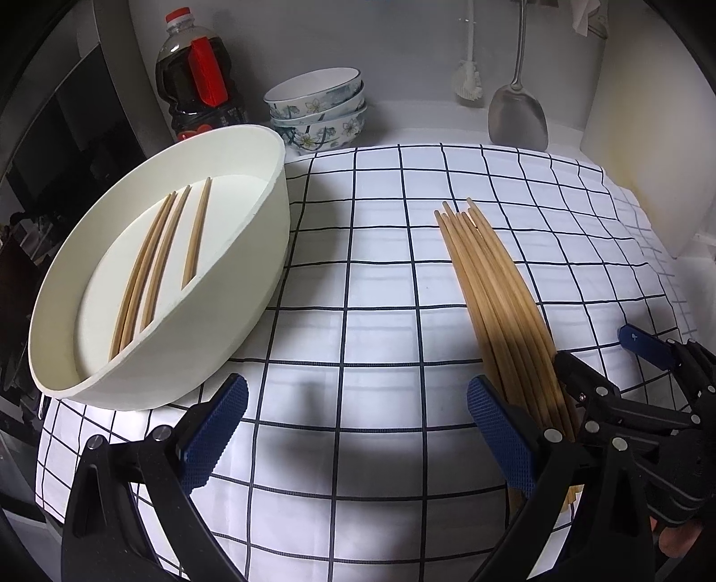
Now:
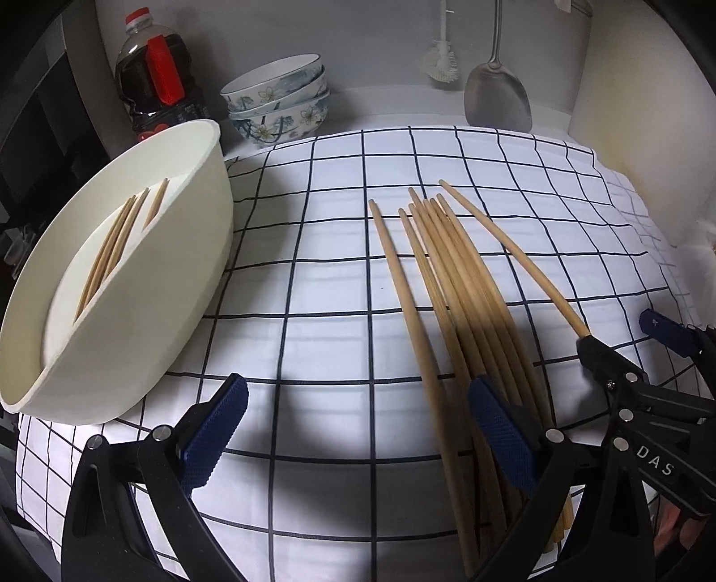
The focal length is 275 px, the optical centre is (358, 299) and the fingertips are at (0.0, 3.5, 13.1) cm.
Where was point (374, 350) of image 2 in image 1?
[423, 338]
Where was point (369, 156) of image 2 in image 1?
[407, 169]
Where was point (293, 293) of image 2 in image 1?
[350, 289]
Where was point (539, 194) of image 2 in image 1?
[553, 210]
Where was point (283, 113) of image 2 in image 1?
[326, 124]
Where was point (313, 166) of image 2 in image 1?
[356, 176]
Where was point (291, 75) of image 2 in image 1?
[336, 90]
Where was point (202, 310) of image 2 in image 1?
[266, 302]
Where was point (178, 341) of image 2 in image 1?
[246, 329]
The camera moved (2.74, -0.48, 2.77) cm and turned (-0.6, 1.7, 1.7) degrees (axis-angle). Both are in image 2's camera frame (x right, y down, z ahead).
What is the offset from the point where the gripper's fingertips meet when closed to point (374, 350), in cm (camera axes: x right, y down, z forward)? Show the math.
Same point in image 1: (423, 338)
Lens distortion: small
With the camera's turn undone = (423, 338) rotated by (0.6, -1.7, -1.7) degrees = (415, 333)
Parallax in x = 415 - 374 = 41 px
Pixels from centre = 415 - 358 = 57 px
Depth = (focal length * move right - pixels from centre * move ahead) / parallax = (275 * 2.74 - 57 * 2.77) / 41 = (753.5 - 157.89) / 41 = 595.61 / 41 = 14.5 cm
Right of the camera = (x - centre x) * depth / focal length = (374 - 358) * 14.5 / 275 = 0.8 cm
Down from the camera = (y - centre y) * depth / focal length = (350 - 299) * 14.5 / 275 = 2.7 cm
From the fingertips = (right, down, depth) - fingertips = (0.8, 2.7, 14.5) - (0.0, 3.5, 13.1) = (0.8, -0.8, 1.4) cm
Between the fingers? no
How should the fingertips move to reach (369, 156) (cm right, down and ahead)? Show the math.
Same point in image 1: (407, 169)
Lens distortion: too large to triangulate
Depth by eye ≈ 22.4 cm
Right of the camera ≈ 1.0 cm
Down from the camera ≈ -12.9 cm
From the fingertips = (right, down, depth) - fingertips = (1.0, -12.9, 22.4) - (0.0, 3.5, 13.1) = (1.0, -16.4, 9.3) cm
Between the fingers? no
